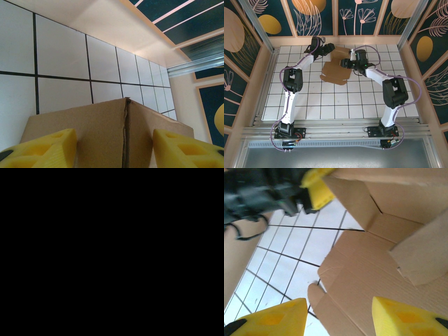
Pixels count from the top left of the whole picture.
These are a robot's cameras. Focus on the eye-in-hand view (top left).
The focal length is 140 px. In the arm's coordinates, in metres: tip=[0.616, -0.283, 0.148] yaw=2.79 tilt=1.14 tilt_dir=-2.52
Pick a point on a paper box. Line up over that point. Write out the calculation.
Paper box: pixel (98, 126)
Going straight down, the gripper lands at: (113, 135)
Error right in the picture ≈ -0.007 m
Error up in the picture ≈ 0.006 m
Picture right, in the arm's axes = (cos(yaw), sin(yaw)) = (cos(2.79), sin(2.79)) = (-0.939, 0.344)
Picture up, in the arm's axes = (-sin(yaw), cos(yaw)) = (-0.344, -0.939)
Move = error right × picture right + error up × picture up = -0.007 × (-0.939, 0.344) + 0.006 × (-0.344, -0.939) = (0.005, -0.008) m
New position = tip + move = (0.616, -0.283) + (0.005, -0.008) = (0.621, -0.291) m
Length of the move = √(0.005² + (-0.008)²) = 0.009 m
Lined up to begin with (within 0.02 m)? 0.009 < 0.02, so yes
